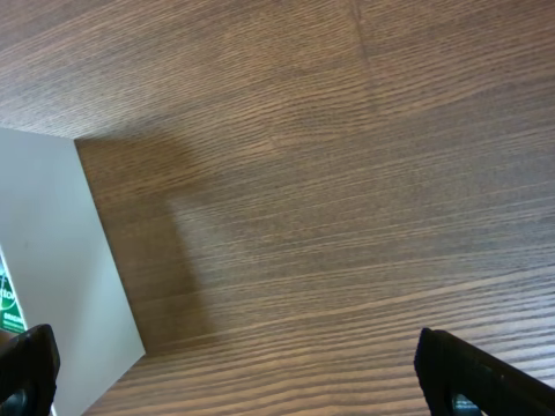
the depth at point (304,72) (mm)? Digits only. 267
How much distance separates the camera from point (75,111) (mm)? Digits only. 290
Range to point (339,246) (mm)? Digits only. 272
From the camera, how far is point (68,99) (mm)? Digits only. 290
